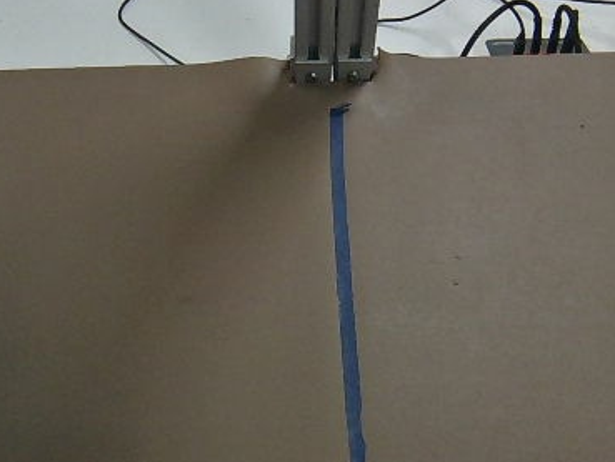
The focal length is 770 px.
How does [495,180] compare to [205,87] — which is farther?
[205,87]

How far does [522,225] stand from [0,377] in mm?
368

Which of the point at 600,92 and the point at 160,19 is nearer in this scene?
the point at 600,92

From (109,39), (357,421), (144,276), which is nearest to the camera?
(357,421)

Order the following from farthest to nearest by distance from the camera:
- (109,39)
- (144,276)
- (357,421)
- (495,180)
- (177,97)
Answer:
(109,39)
(177,97)
(495,180)
(144,276)
(357,421)

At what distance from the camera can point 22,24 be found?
0.819m

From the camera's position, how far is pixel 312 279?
52.7 cm

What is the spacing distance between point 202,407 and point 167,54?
17.40 inches

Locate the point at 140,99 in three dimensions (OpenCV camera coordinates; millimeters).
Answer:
(-135, -107, 619)

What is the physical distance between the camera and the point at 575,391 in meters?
0.484

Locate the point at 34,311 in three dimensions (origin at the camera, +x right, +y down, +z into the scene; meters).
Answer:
(-0.185, 0.054, 0.510)

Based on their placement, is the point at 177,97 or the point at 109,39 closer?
the point at 177,97

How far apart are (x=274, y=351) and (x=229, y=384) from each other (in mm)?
37

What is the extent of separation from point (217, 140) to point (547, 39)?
0.381 m

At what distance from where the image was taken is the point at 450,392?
0.482 metres

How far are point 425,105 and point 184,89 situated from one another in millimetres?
193

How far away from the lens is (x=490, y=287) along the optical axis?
525 millimetres

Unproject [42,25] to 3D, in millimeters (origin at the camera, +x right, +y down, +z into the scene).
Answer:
(-285, -221, 817)

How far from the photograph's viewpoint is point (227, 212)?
21.94 inches

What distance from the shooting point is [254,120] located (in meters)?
0.607

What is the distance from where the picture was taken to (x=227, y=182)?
573mm

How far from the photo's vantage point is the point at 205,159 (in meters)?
0.585

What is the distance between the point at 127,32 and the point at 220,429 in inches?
19.63
